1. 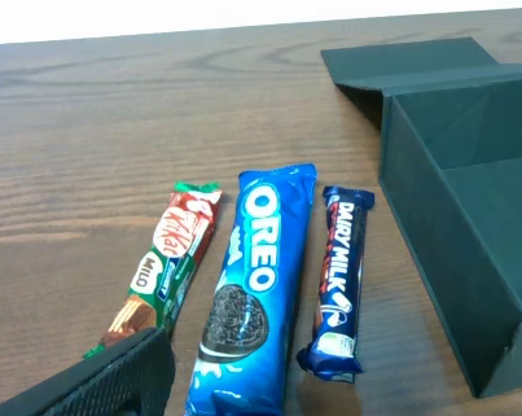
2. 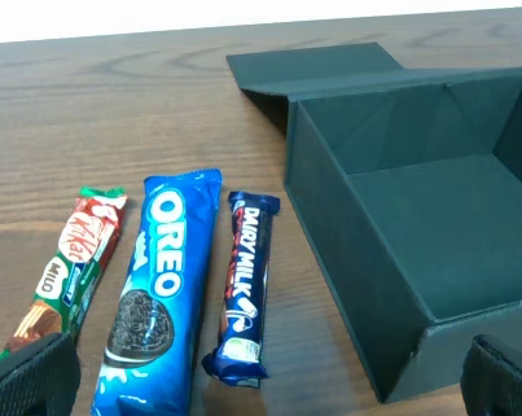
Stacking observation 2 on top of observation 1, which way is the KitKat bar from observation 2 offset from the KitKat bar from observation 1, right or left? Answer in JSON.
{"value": "left"}
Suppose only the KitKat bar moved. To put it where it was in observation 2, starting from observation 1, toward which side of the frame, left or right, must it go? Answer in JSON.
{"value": "left"}
